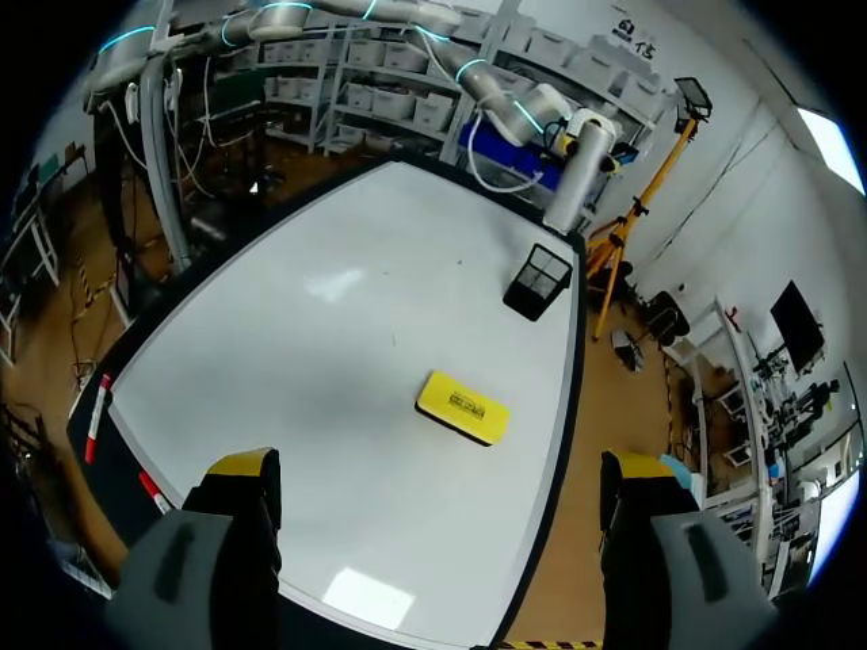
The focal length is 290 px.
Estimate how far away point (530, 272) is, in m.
0.43
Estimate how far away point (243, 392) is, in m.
0.28
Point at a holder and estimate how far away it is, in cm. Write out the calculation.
Location: (538, 283)
Endpoints: (518, 272), (556, 296)
Span in the image = √((556 − 518)² + (296 − 272)²) = 45 px
Real span ≈ 7.3 cm
Depth = focal length × real span ÷ span in the image = 290 × 7.3 ÷ 45 = 47.0 cm
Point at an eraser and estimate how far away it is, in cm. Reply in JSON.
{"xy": [461, 408], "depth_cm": 32.2}
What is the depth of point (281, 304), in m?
0.36
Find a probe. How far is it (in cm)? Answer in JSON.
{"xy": [568, 190], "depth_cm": 34.7}
